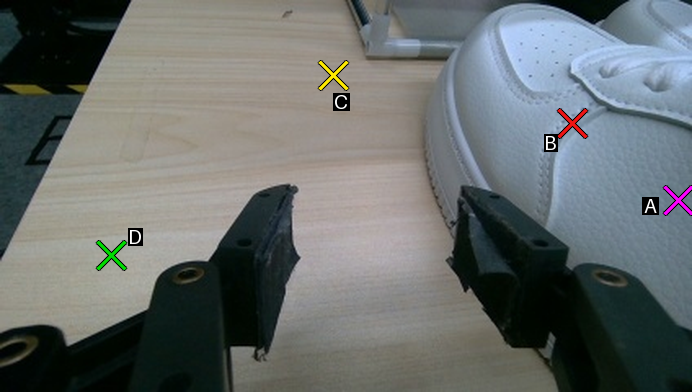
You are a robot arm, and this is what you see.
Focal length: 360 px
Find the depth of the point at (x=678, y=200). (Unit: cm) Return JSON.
{"result_cm": 8.8}
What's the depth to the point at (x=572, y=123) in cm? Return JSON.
{"result_cm": 11.1}
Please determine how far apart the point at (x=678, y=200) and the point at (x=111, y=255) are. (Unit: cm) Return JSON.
{"result_cm": 17.4}
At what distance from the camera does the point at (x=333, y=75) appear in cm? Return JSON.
{"result_cm": 22.0}
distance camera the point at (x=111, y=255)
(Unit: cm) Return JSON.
{"result_cm": 12.8}
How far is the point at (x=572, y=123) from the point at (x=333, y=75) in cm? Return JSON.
{"result_cm": 14.4}
